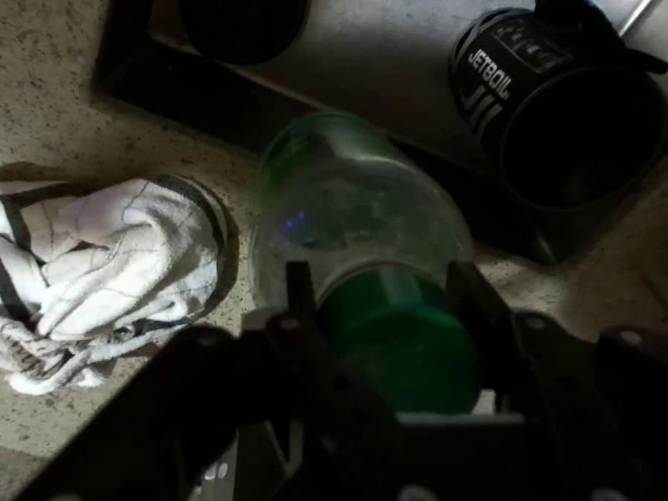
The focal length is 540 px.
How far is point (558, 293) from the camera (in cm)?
45.0
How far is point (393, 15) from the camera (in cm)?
47.5
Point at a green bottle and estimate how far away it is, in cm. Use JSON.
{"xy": [348, 204], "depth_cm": 18.2}
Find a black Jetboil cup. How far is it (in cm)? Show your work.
Location: (503, 93)
Endpoints: (494, 170), (615, 30)
Span in the image = √((615 - 494)² + (170 - 30)²) = 185 px
Real span ≈ 11.4 cm
Depth = focal length × real span / span in the image = 540 × 11.4 / 185 = 33.3 cm
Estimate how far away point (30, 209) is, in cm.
39.1
